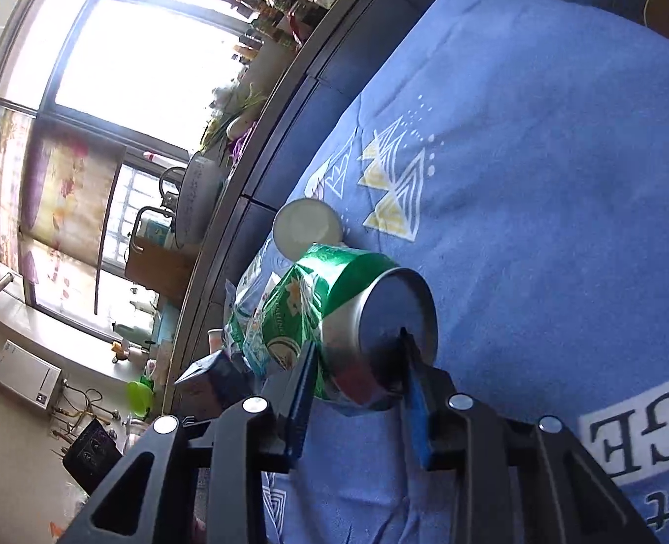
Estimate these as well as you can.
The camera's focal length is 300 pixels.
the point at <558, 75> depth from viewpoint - 11.0 centimeters
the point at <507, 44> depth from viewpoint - 14.8 centimeters
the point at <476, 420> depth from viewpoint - 6.7 centimeters
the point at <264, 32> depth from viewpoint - 94.6 centimeters
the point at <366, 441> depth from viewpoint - 19.7 centimeters
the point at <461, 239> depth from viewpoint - 17.2 centimeters
